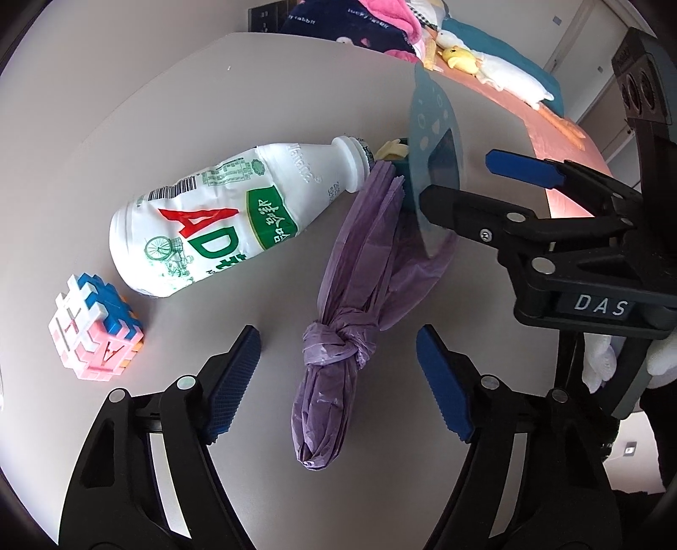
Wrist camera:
Operator: Where in the image do you see a grey table, and how far from the camera (in inches)?
Robot: (x=254, y=85), 8 inches
